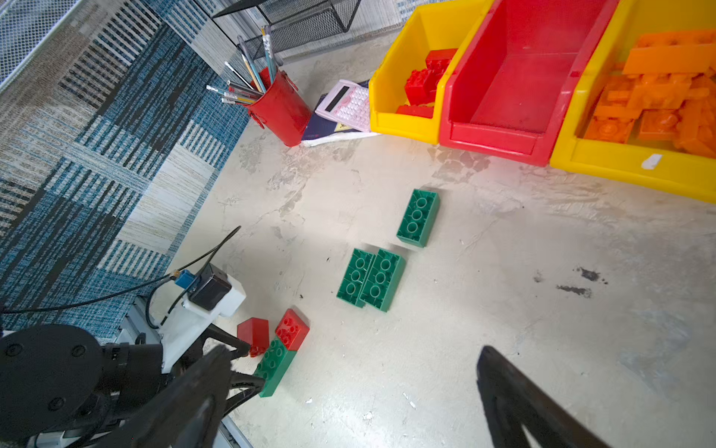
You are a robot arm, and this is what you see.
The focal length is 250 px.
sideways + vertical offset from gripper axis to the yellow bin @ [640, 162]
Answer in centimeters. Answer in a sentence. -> Shift 23.8 centimeters to the right and 3.4 centimeters up.
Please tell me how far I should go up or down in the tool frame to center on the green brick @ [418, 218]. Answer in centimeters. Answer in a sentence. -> Go 4.8 centimeters down.
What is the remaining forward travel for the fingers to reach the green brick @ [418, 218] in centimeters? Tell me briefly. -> 21.2 centimeters from the fingertips.
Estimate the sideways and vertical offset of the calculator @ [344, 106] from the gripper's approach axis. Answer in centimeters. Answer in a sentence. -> In the gripper's own frame, pointing the fingers straight at the calculator @ [344, 106] calls for a shift of 1.2 centimeters to the left and 5.4 centimeters up.
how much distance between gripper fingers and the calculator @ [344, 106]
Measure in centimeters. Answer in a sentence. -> That's about 44.6 centimeters.
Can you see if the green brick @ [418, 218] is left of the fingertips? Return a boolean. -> False
